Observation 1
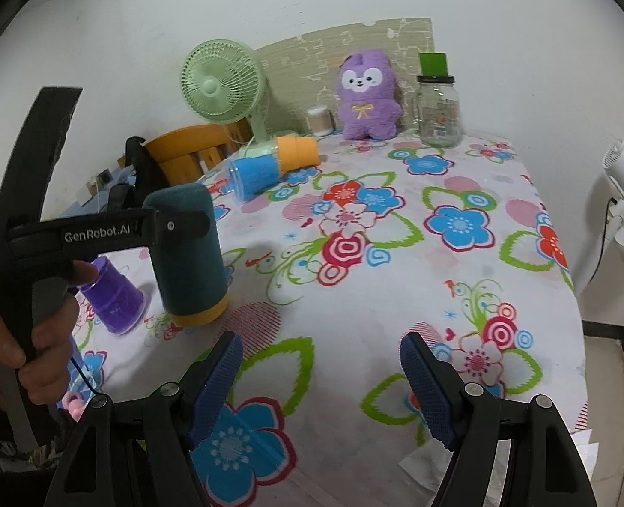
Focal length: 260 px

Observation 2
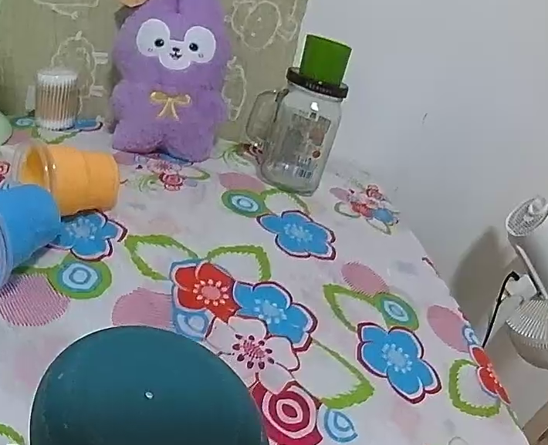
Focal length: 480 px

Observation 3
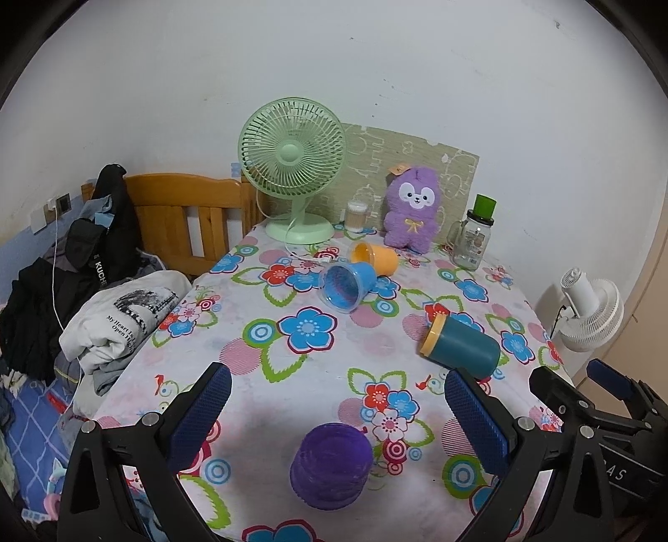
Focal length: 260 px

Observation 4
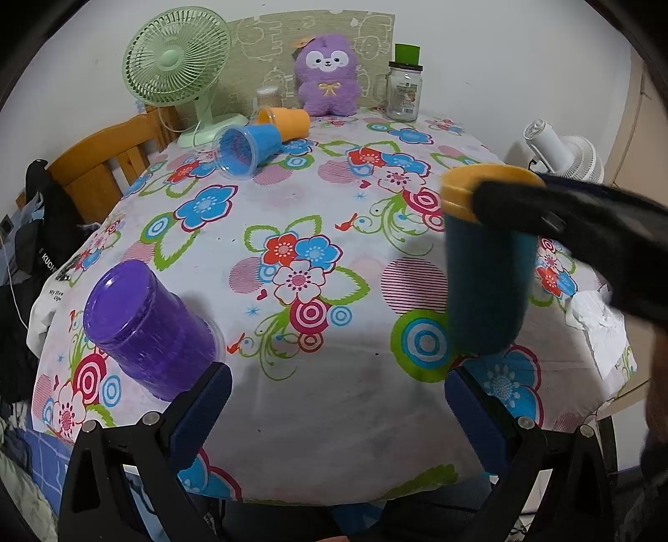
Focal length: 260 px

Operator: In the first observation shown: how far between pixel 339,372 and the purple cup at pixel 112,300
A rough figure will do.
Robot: From pixel 339,372 to the purple cup at pixel 112,300 it is 25 cm.
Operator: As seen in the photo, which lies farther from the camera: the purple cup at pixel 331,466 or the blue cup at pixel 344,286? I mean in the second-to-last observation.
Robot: Between the purple cup at pixel 331,466 and the blue cup at pixel 344,286, the more distant from the lens is the blue cup.
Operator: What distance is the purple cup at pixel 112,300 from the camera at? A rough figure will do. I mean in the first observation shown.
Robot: The depth of the purple cup at pixel 112,300 is 23 cm.
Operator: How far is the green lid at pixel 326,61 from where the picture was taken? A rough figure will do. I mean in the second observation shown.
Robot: The image puts the green lid at pixel 326,61 at a depth of 52 cm.
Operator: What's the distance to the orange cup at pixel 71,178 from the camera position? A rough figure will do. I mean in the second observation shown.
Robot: As far as I can tell, the orange cup at pixel 71,178 is 36 cm from the camera.
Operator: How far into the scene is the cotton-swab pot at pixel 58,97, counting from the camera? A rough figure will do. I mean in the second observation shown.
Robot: Seen from the camera, the cotton-swab pot at pixel 58,97 lies at a depth of 55 cm.
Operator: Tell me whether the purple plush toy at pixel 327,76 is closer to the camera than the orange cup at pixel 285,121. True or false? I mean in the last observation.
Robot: false
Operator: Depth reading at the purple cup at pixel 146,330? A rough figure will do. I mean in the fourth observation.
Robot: The purple cup at pixel 146,330 is at a depth of 10 cm.
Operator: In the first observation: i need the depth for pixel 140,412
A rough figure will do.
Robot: The depth of pixel 140,412 is 6 cm.
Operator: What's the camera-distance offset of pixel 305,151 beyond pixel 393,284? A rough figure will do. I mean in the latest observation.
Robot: Pixel 305,151 is farther from the camera than pixel 393,284 by 15 cm.
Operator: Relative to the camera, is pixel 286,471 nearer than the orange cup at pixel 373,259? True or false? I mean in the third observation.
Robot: true
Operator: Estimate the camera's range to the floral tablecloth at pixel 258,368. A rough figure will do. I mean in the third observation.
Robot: Along the camera's viewing axis, the floral tablecloth at pixel 258,368 is 29 cm out.
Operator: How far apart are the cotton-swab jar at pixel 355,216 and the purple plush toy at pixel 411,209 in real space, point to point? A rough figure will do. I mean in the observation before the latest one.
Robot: The real-world distance between the cotton-swab jar at pixel 355,216 and the purple plush toy at pixel 411,209 is approximately 15 cm.
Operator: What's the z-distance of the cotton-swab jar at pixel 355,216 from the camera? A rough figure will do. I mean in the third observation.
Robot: The distance between the camera and the cotton-swab jar at pixel 355,216 comes out to 67 cm.
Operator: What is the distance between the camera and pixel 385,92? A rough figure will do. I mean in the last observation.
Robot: In camera coordinates, pixel 385,92 has a depth of 42 cm.
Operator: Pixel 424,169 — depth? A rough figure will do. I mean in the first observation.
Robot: Pixel 424,169 has a depth from the camera of 37 cm.
